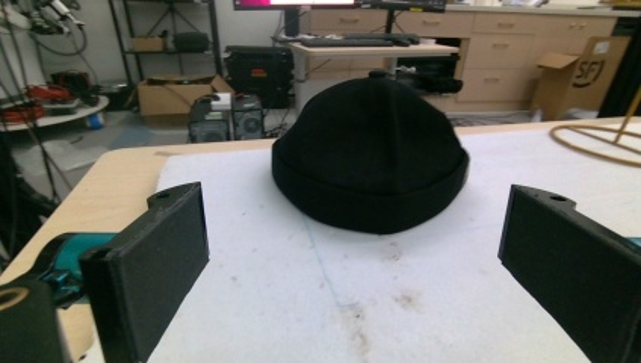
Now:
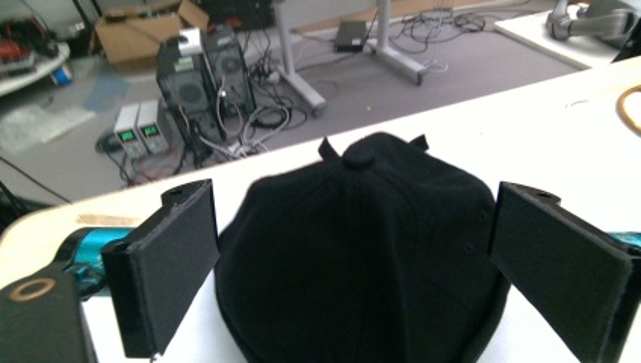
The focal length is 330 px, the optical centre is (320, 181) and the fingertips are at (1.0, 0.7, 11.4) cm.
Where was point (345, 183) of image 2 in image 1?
[369, 82]
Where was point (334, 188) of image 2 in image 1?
[363, 84]
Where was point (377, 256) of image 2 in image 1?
[384, 117]
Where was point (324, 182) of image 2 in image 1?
[357, 83]
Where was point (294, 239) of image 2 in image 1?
[334, 112]
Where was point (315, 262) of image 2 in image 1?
[346, 123]
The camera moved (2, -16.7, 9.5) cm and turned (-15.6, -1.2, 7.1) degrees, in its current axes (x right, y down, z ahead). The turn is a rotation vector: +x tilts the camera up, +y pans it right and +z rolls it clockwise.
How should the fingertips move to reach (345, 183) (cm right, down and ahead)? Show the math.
Match in image 1: (369, 82)
Lens distortion: small
With the camera's turn undone = (369, 82) rotated by (15.6, 1.2, -7.1) degrees = (363, -35)
Disparity in y = -35 - 183 = -218 px
Pixels from centre = -35 - 181 = -216 px
Depth = (focal length · move down - pixels from centre · move ahead) / disparity = (330 · (-16.7) - (-216) · 9.5) / (-218) = (-5511 - (-2052)) / (-218) = -3459 / (-218) = 15.9 cm
Right of the camera = (x - centre x) · depth / focal length = (345 - 320) · 15.9 / 330 = 1.2 cm
Down from the camera = (y - centre y) · depth / focal length = (183 - 181) · 15.9 / 330 = 0.1 cm
Offset = (right, down, depth) - fingertips = (1.2, 0.1, 15.9) - (1.0, 0.7, 11.4) = (0.2, -0.6, 4.5) cm
Between the fingers? no
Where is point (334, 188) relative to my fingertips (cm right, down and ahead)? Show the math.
Match in image 1: (363, 84)
Lens distortion: small
With the camera's turn undone = (363, 84) rotated by (15.6, 1.2, -7.1) degrees = (356, -31)
Disparity in y = -31 - 188 = -219 px
Pixels from centre = -31 - 181 = -212 px
Depth = (focal length · move down - pixels from centre · move ahead) / disparity = (330 · (-16.7) - (-212) · 9.5) / (-219) = (-5511 - (-2014)) / (-219) = -3497 / (-219) = 16.0 cm
Right of the camera = (x - centre x) · depth / focal length = (334 - 320) · 16.0 / 330 = 0.7 cm
Down from the camera = (y - centre y) · depth / focal length = (188 - 181) · 16.0 / 330 = 0.3 cm
Offset = (right, down, depth) - fingertips = (0.7, 0.3, 16.0) - (1.0, 0.7, 11.4) = (-0.3, -0.4, 4.6) cm
Between the fingers? no
